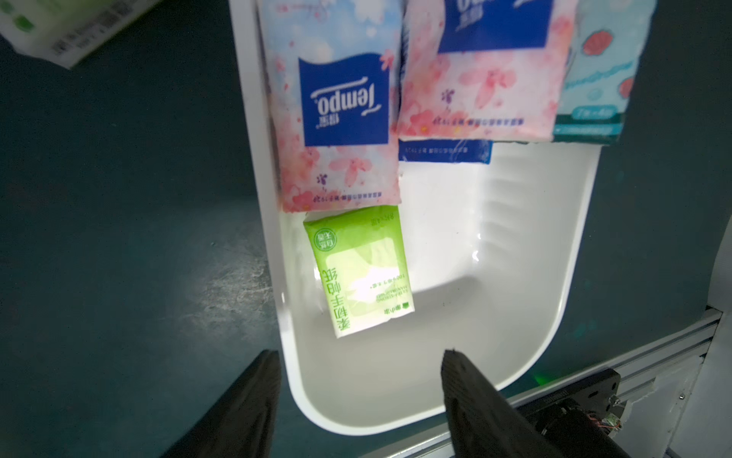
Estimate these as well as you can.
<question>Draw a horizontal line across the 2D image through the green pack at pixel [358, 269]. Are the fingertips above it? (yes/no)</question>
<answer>no</answer>
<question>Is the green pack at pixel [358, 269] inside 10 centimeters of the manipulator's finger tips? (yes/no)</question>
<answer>yes</answer>
